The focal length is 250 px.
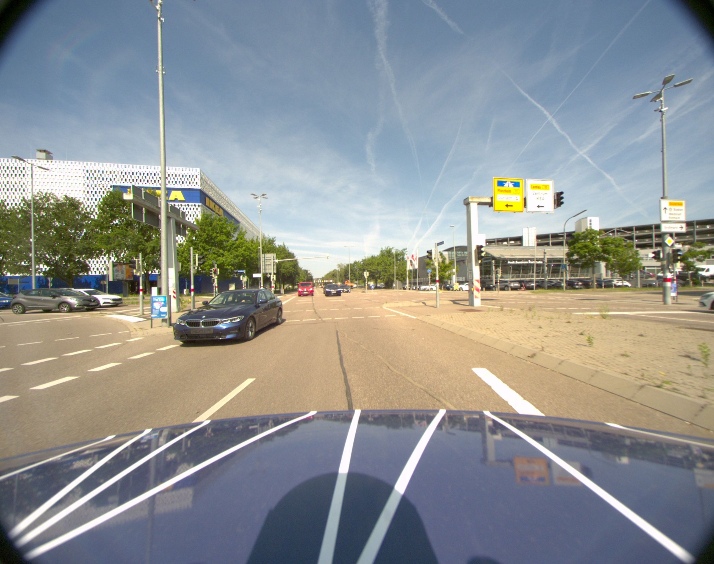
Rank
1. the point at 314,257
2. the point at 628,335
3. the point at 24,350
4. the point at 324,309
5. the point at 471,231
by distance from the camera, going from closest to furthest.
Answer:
the point at 628,335
the point at 24,350
the point at 471,231
the point at 324,309
the point at 314,257

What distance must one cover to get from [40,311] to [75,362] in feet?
54.0

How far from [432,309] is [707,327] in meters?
8.96

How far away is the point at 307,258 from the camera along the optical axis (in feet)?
122

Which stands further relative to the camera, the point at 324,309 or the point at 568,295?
the point at 568,295

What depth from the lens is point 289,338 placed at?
772cm

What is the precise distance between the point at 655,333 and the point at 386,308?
10.6 metres

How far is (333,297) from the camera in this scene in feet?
94.9

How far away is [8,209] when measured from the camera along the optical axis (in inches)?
1681

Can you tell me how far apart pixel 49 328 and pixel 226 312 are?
10.2 m

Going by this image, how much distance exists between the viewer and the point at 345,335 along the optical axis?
7.97 meters

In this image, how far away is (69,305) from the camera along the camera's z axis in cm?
1567

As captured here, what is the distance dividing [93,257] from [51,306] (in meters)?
39.8

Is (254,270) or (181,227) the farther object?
(254,270)

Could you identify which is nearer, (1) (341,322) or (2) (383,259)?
(1) (341,322)

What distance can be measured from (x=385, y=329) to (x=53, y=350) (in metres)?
9.70

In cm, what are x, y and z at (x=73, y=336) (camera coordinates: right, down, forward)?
(-1042, 188, 917)

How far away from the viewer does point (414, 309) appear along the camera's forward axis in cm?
1426

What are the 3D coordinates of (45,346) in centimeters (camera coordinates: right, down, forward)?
(-944, 187, 756)

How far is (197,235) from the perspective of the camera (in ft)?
144

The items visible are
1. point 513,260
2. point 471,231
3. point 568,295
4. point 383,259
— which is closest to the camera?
point 471,231

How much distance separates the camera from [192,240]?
42766 mm

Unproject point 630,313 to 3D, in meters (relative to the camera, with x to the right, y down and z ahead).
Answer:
(11.71, 1.25, 10.81)
